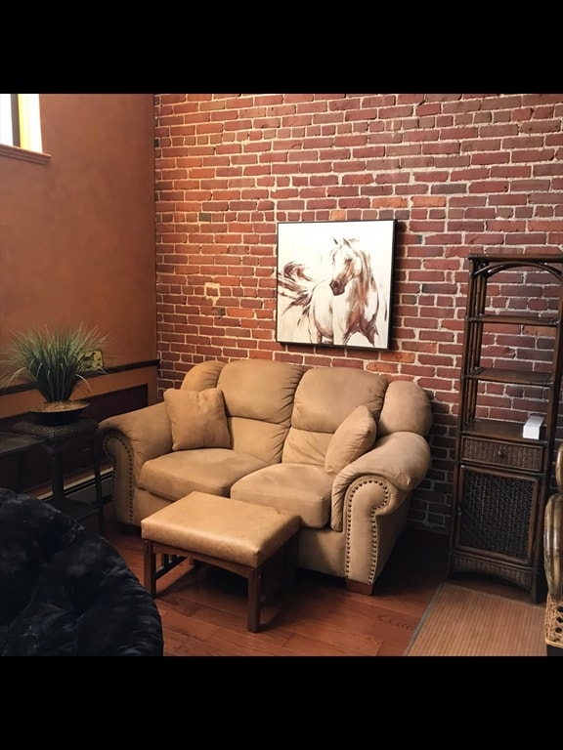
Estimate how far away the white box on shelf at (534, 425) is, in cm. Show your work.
Endpoints: (536, 413), (530, 440)
True size ≈ 12.9 cm
Size in pixels = √((536 − 530)² + (440 − 413)²) = 28 px
Focal length ≈ 590 px
Distance from the camera = focal length × true size / size in pixels = 590 × 12.9 / 28 = 271.8 cm
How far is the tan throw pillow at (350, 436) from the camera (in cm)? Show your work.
Endpoints: (324, 468), (374, 418)
True size ≈ 36.1 cm
Size in pixels = √((374 − 324)² + (468 − 418)²) = 71 px
Distance from the camera = focal length × true size / size in pixels = 590 × 36.1 / 71 = 300.0 cm
